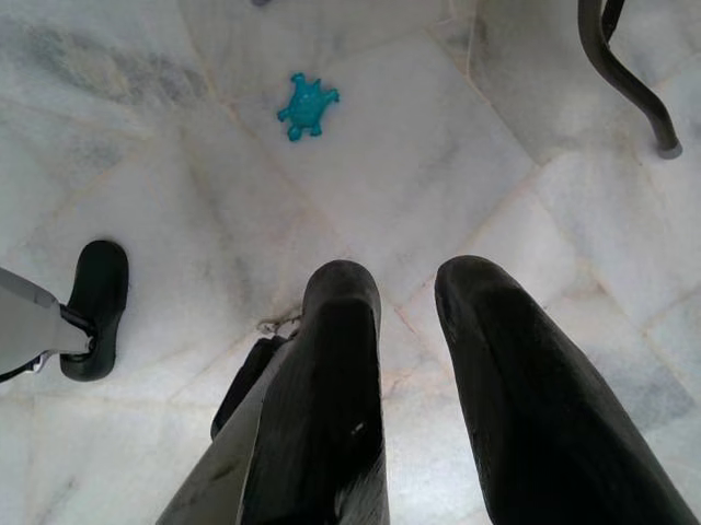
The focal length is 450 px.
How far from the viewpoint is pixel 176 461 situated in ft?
2.042

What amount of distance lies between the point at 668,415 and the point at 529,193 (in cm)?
38.9

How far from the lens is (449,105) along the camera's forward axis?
0.627 metres

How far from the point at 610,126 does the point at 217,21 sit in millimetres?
582

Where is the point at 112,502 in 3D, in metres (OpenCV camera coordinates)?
(-0.341, 0.348, 0.621)

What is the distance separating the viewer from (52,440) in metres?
0.617

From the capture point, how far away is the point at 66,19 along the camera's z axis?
24.05 inches

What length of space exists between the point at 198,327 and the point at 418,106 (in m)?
0.441

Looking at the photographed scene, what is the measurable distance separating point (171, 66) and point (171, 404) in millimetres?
476

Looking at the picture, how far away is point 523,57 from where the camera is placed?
2.073ft

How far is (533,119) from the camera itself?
0.632 m

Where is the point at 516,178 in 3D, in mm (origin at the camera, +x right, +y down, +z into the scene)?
(236, -114, 631)

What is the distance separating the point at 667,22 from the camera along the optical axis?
640 mm

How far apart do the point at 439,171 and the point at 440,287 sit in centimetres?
55.5

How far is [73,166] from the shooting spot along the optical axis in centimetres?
61.2

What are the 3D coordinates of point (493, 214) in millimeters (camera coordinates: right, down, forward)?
(202, -62, 629)

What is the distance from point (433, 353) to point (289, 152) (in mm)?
351

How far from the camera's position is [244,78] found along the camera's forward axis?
615 millimetres
